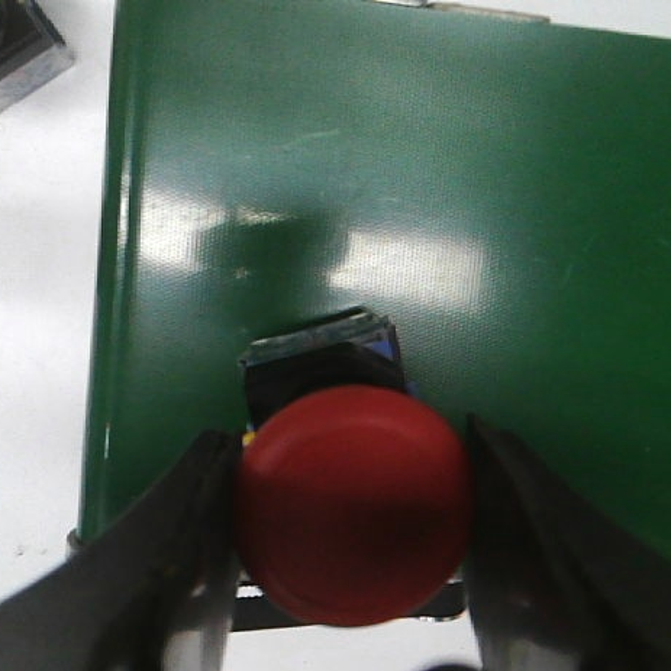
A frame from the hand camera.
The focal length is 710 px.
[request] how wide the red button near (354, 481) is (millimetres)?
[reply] 38 millimetres
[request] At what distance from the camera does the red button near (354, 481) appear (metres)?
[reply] 0.114 metres
